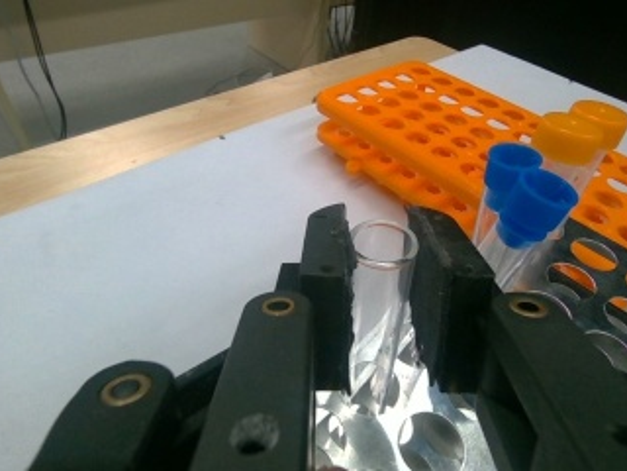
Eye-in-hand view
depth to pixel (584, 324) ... 148 millimeters
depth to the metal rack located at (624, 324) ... 148 millimeters
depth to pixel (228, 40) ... 2232 millimeters
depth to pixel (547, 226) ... 100 millimeters
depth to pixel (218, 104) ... 436 millimeters
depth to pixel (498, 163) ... 129 millimeters
